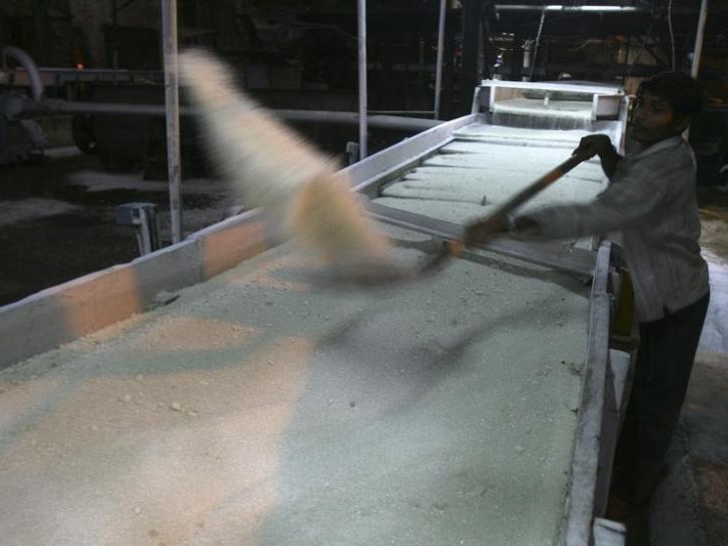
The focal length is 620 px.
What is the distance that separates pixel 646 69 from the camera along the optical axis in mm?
10765

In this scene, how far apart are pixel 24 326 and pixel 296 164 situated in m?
1.12

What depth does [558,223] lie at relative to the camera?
191 cm

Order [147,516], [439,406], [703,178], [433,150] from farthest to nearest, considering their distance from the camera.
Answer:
[703,178]
[433,150]
[439,406]
[147,516]

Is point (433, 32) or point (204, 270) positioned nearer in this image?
point (204, 270)

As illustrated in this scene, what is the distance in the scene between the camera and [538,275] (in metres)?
2.95

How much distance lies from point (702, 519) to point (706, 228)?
599 centimetres

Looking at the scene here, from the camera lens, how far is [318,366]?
6.92 feet

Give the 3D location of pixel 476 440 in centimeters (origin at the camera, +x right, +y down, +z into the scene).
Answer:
(31, 47, 173)

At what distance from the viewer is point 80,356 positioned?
2.08 m

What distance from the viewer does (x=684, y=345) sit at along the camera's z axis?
2365 mm

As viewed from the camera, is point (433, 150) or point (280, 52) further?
point (280, 52)

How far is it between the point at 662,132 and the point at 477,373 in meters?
1.05

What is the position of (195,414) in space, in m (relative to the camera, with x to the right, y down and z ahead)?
(-0.49, 0.41, 1.80)

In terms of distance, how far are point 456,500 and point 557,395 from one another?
608 millimetres

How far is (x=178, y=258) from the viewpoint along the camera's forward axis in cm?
264

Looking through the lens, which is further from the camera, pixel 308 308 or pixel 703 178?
pixel 703 178

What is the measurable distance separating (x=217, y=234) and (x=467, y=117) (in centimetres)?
423

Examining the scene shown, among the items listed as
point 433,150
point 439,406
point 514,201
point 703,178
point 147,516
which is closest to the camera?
point 147,516

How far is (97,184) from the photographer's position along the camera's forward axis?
940cm

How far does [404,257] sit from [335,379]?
117 centimetres

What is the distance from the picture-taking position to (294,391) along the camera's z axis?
195cm

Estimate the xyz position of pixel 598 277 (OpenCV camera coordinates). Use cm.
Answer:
(95, 2, 251)
